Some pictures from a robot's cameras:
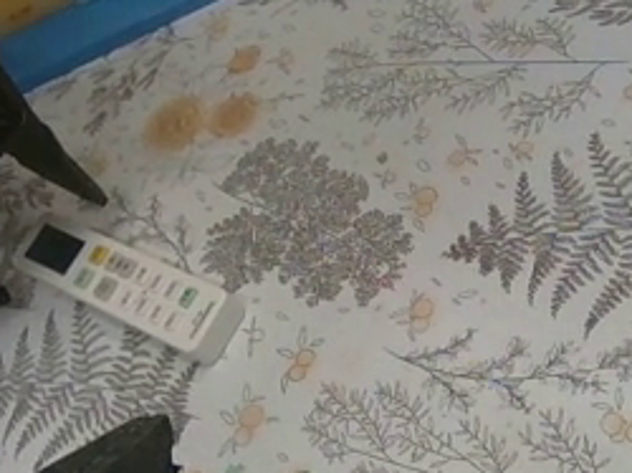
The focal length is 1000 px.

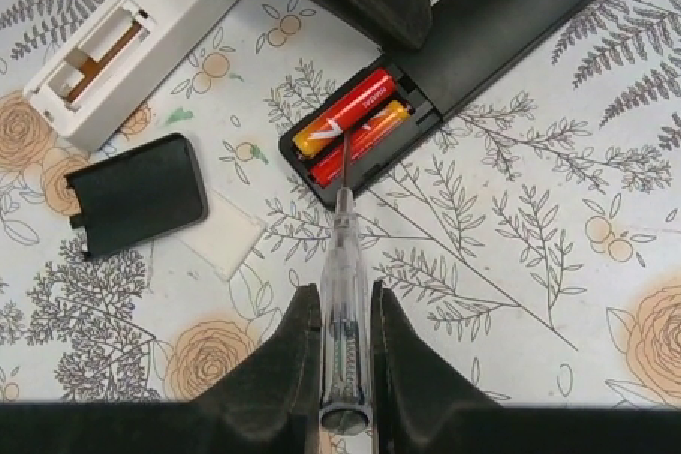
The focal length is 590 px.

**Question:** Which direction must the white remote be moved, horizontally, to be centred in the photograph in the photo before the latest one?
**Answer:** Right.

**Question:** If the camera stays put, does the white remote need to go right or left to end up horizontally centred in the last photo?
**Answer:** Right.

